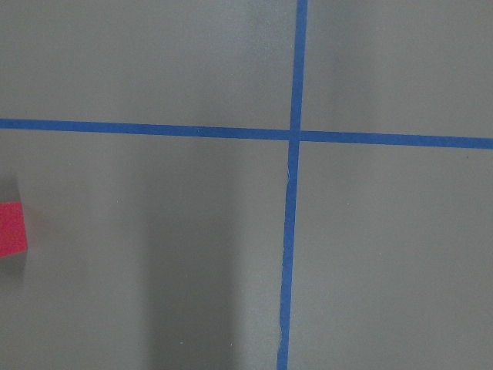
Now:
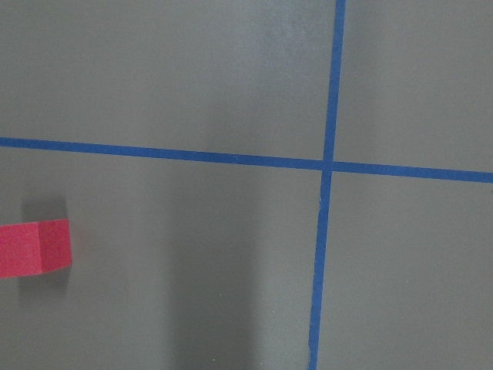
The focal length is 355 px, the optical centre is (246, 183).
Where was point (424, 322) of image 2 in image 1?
[398, 294]
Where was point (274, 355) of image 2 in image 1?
[245, 335]
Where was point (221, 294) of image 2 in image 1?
[187, 274]
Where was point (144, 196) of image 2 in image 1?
[102, 174]
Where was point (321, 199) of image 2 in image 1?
[289, 171]
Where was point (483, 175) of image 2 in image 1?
[455, 140]
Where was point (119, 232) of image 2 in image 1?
[76, 213]
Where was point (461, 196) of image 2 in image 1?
[433, 163]
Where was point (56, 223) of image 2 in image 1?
[6, 205]
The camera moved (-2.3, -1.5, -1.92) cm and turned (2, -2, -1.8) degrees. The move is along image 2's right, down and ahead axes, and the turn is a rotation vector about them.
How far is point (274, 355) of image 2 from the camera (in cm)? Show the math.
Match in image 1: (245, 335)
Lens distortion: small
Without the rotation = (245, 335) rotated by (-2, 2, 1.8) degrees = (252, 350)
Parallax in x = 252 − 274 = -22 px
Pixels from centre = 252 − 246 = 6 px
Depth = (focal length × move right − pixels from centre × move ahead) / parallax = (355 × (-2.3) − 6 × (-1.92)) / (-22) = (-816.5 − (-11.52)) / (-22) = -804.98 / (-22) = 36.6 cm
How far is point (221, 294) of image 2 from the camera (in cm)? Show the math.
Match in image 1: (187, 274)
Lens distortion: small
Without the rotation = (187, 274) rotated by (-2, 2, 1.8) degrees = (196, 285)
Parallax in x = 196 − 221 = -25 px
Pixels from centre = 196 − 246 = -50 px
Depth = (focal length × move right − pixels from centre × move ahead) / parallax = (355 × (-2.3) − (-50) × (-1.92)) / (-25) = (-816.5 − 96) / (-25) = -912.5 / (-25) = 36.5 cm
